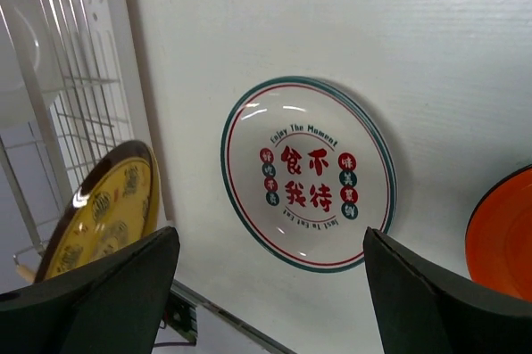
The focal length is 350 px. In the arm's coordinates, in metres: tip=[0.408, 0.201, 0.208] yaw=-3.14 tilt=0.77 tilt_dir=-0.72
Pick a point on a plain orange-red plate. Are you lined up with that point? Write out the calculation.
Plain orange-red plate: at (519, 234)
Going straight down, the gripper lands at: (413, 141)
Error right in the picture ≈ 0.090 m
Error up in the picture ≈ -0.054 m
Picture right, in the arm's axes = (cos(yaw), sin(yaw)) = (cos(-3.14), sin(-3.14)) = (-1.000, -0.002)
Picture up, in the arm's axes = (-sin(yaw), cos(yaw)) = (0.002, -1.000)
Move = error right × picture right + error up × picture up = 0.090 × (-1.000, -0.002) + (-0.054) × (0.002, -1.000) = (-0.090, 0.054) m
Target = tip + move = (0.408, 0.201) + (-0.090, 0.054) = (0.318, 0.255) m
Length of the move = √((-0.090)² + 0.054²) = 0.105 m
Lined up (within 0.02 m)? 0.105 ≥ 0.02, so no
